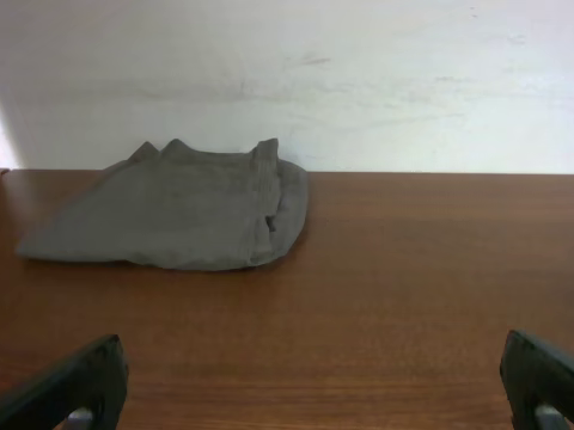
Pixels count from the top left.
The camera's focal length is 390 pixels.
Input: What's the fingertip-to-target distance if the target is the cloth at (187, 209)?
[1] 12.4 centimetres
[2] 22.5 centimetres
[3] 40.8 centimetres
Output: [3]
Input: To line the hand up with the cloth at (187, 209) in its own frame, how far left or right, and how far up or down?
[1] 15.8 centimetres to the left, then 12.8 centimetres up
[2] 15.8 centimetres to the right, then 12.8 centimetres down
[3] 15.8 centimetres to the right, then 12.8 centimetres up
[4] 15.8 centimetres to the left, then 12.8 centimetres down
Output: [4]
